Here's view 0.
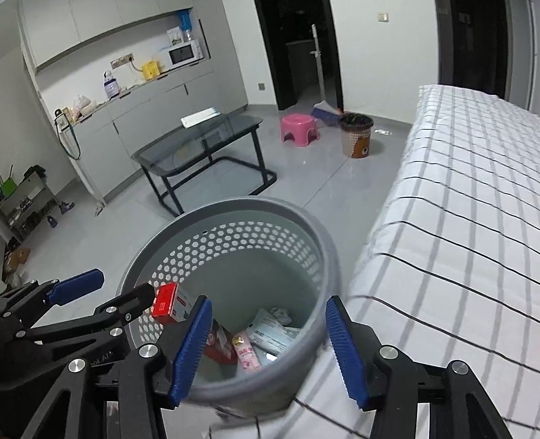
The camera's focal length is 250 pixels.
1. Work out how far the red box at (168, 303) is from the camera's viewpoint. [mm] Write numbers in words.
Three hundred millimetres.
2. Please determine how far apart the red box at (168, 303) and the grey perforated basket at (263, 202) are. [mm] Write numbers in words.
One hundred eighty-three millimetres.
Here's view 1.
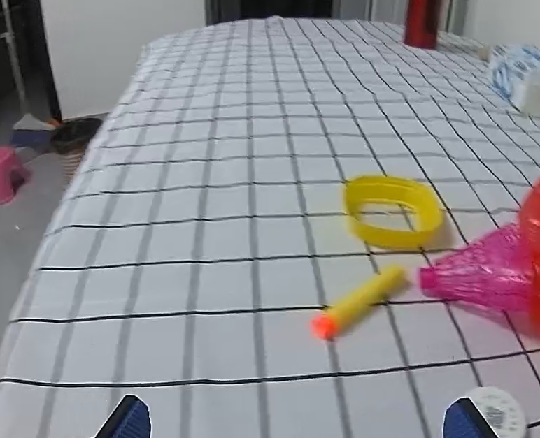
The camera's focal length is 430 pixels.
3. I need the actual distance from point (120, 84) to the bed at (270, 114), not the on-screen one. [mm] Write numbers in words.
Two thousand ninety-four millimetres.
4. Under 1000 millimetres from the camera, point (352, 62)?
Yes.
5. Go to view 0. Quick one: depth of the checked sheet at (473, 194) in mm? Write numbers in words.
Two hundred thirty-nine millimetres.
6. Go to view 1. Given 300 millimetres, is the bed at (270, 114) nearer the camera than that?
No.
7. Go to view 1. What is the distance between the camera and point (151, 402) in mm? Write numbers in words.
One hundred ninety-five millimetres.
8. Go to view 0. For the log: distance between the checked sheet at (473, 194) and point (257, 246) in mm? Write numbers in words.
Three hundred nineteen millimetres.
